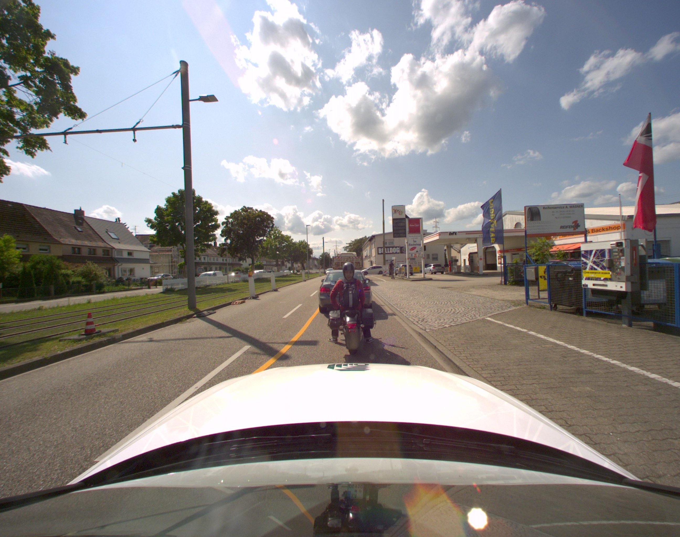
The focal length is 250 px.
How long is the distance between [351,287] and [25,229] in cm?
4241

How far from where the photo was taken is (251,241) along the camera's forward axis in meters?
41.9

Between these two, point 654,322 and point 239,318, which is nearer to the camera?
point 654,322

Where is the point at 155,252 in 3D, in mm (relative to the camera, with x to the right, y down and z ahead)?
(-35935, -2691, 48216)

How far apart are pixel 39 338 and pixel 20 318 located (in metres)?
5.84

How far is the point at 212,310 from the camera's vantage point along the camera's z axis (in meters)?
10.7

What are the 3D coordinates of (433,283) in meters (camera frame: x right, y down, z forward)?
(6.61, 1.25, 19.05)

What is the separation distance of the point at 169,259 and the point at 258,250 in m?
17.4

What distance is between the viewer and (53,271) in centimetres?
2052

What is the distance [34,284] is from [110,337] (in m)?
21.9

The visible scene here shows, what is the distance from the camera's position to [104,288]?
969 inches

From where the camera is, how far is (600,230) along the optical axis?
22.4m

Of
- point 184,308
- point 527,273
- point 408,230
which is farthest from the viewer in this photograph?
point 408,230

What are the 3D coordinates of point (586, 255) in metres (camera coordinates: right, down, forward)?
(5.51, -0.26, 5.81)

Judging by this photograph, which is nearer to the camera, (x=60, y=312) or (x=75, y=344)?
(x=75, y=344)

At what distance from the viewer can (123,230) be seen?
4223 centimetres

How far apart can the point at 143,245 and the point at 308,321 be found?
55.7 meters

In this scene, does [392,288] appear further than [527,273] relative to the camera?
Yes

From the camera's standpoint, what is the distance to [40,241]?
27826mm

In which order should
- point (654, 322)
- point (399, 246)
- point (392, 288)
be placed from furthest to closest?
point (399, 246) → point (392, 288) → point (654, 322)

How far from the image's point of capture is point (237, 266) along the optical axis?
7745 cm

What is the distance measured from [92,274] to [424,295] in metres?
30.2

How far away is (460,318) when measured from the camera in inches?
271
